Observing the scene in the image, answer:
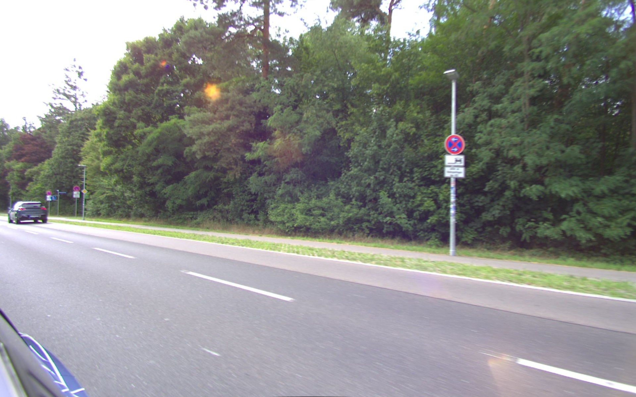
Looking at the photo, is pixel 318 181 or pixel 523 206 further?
pixel 318 181

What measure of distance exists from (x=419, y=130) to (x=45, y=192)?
56.0m

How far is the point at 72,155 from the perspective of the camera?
148ft

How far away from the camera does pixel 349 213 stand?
14875 mm

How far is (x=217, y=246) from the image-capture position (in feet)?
36.1

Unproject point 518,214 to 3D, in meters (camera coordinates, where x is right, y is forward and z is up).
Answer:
(7.77, 12.49, -0.63)

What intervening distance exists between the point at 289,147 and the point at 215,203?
10.4m

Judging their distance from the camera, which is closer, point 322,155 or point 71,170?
point 322,155

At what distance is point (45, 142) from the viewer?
5583 cm

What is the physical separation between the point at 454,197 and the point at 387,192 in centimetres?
379

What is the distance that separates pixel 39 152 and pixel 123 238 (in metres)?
56.9

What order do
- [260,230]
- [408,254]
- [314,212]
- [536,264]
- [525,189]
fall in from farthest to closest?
[260,230] > [314,212] > [525,189] > [408,254] > [536,264]

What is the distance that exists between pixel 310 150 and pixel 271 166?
7.80 ft

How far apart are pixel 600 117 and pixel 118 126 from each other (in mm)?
29346

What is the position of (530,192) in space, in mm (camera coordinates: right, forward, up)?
(6891, 10460, 153)

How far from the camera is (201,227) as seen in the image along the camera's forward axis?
22.5 metres

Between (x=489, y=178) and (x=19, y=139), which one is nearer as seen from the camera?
(x=489, y=178)

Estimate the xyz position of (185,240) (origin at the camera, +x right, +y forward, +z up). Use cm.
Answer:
(-517, 1332, -168)

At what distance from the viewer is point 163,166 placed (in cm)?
2651

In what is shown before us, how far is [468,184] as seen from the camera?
1257 centimetres

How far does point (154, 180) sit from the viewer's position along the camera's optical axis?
2543 centimetres

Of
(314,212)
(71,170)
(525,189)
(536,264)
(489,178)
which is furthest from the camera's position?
(71,170)

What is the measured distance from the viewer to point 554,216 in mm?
10861
